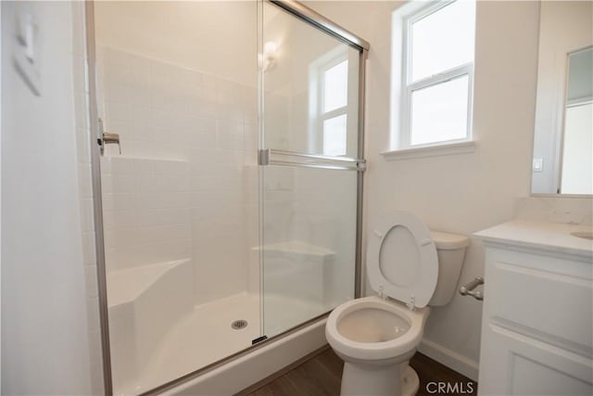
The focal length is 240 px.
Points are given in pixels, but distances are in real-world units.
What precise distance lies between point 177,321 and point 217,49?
203cm

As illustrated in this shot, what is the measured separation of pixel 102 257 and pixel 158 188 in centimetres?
94

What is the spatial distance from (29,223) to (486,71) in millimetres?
1729

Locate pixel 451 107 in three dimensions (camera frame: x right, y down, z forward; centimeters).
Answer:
(90, -53, 137)

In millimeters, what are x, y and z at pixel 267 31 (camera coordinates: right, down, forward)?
(-158, -901, 1276)

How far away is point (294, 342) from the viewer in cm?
138

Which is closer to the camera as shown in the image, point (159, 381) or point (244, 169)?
point (159, 381)

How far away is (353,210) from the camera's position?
175 cm

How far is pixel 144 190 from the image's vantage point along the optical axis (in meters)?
1.55

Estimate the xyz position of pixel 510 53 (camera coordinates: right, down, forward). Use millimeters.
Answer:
(974, -656, 1072)

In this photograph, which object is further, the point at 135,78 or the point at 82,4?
the point at 135,78

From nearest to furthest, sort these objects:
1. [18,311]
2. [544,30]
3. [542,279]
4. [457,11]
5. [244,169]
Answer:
[18,311], [542,279], [544,30], [457,11], [244,169]

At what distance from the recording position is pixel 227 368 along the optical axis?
1131 millimetres

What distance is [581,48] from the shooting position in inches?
36.9

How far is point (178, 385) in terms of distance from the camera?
1018mm

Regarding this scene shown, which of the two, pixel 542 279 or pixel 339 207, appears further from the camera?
pixel 339 207

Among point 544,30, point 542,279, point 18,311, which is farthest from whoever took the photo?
point 544,30

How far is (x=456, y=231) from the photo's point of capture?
127cm

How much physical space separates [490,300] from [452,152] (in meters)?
0.81

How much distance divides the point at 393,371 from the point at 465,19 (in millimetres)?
1835

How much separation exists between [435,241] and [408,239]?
0.40 feet

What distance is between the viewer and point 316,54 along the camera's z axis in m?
1.57

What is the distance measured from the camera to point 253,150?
2055 millimetres
